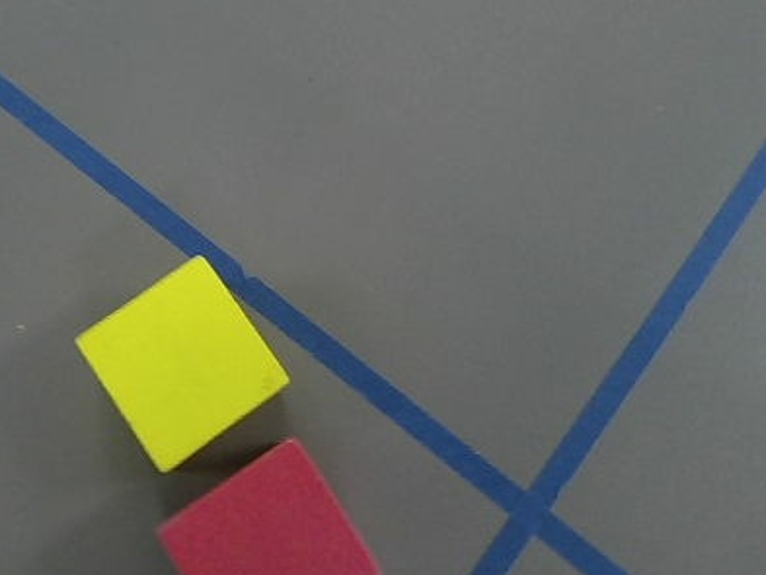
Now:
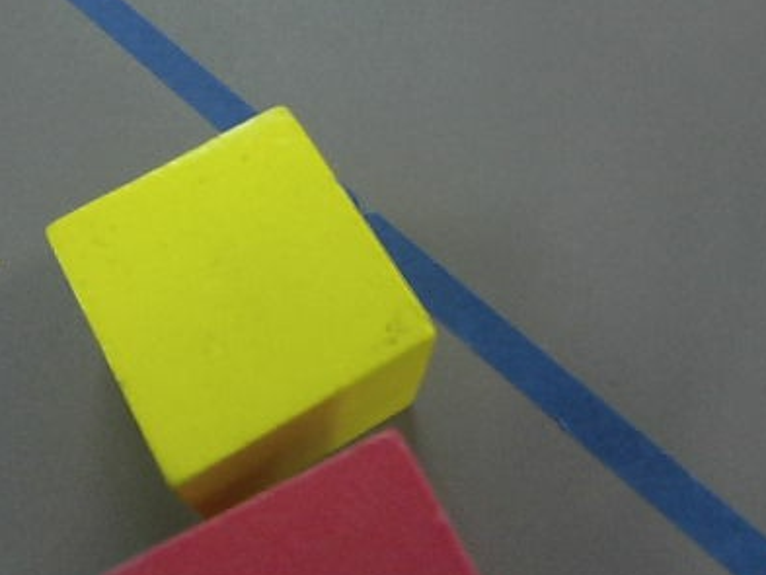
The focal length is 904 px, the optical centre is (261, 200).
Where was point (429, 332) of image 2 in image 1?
[286, 380]
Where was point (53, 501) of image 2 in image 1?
[81, 469]
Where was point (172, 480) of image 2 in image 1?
[162, 469]
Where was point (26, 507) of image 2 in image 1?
[65, 474]
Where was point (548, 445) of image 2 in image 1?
[355, 407]
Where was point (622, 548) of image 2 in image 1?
[394, 459]
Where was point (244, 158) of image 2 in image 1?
[181, 289]
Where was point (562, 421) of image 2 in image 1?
[362, 393]
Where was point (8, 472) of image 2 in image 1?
[52, 455]
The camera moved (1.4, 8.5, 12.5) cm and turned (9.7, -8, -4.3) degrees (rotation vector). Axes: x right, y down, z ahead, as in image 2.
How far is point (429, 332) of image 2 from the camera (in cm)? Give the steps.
In image 1: (286, 380)
Lens distortion: small
Without the rotation = (286, 380) rotated by (-9.7, 8, 4.3) degrees = (398, 556)
Shift in y = 556 - 332 = 224 px
Pixels from centre = 556 - 200 = 356 px
Depth = (focal length * move down - pixels from centre * move ahead) / shift = (904 * 8.5 - 356 * 12.5) / 224 = (7684 - 4450) / 224 = 3234 / 224 = 14.4 cm
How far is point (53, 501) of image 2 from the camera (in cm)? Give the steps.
In image 1: (81, 469)
Lens distortion: small
Without the rotation = (81, 469) rotated by (-9.7, 8, 4.3) degrees = (176, 628)
Shift in y = 628 - 501 = 127 px
Pixels from centre = 628 - 200 = 428 px
Depth = (focal length * move down - pixels from centre * move ahead) / shift = (904 * 8.5 - 428 * 12.5) / 127 = (7684 - 5350) / 127 = 2334 / 127 = 18.4 cm
